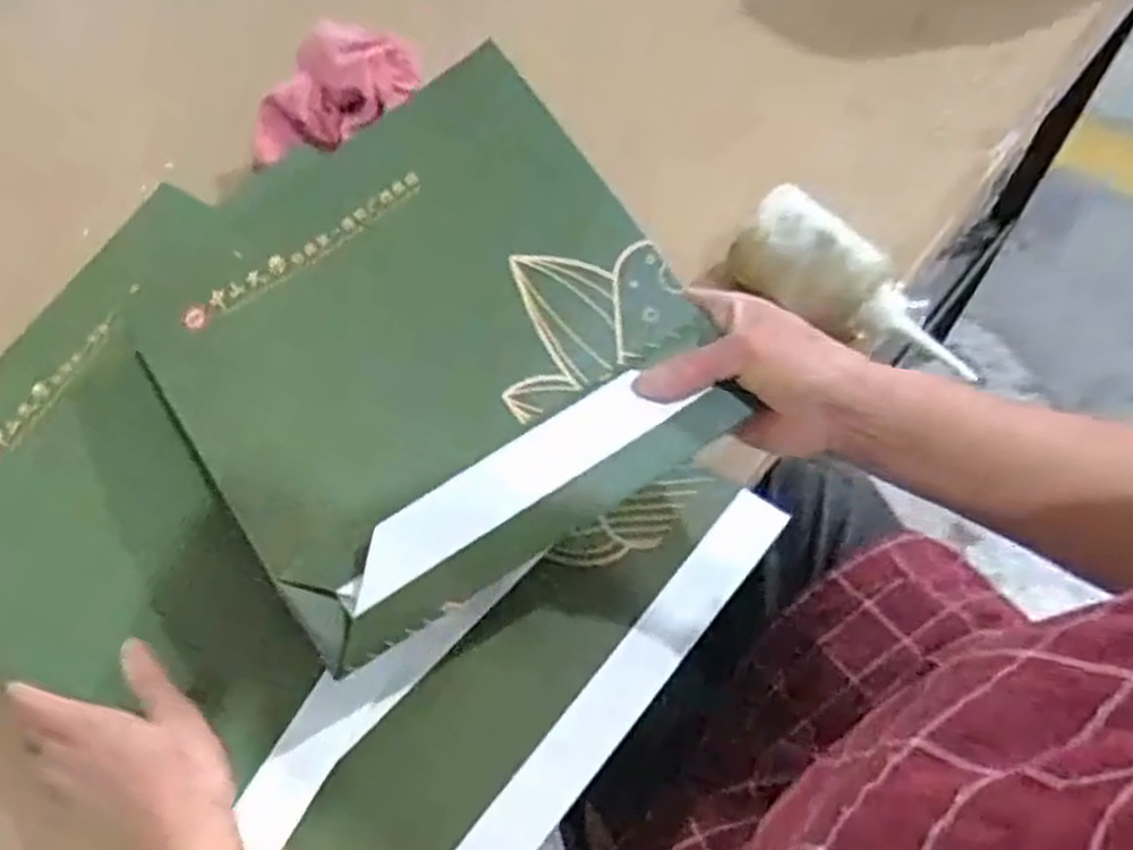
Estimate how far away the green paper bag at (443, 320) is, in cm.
46.7
